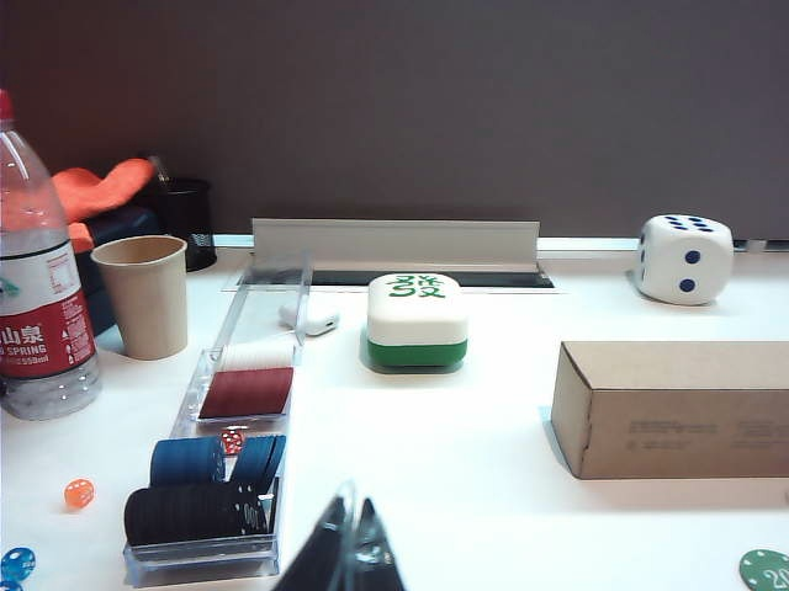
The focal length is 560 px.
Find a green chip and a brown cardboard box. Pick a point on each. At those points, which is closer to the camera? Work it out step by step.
Green chip: at (762, 566), depth ≈ 29.8 cm
Brown cardboard box: at (681, 409), depth ≈ 34.4 cm
Comparison: 29.8 < 34.4
Closer to the camera: green chip
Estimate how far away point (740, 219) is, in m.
0.758
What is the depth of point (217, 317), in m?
0.578
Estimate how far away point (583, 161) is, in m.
0.720
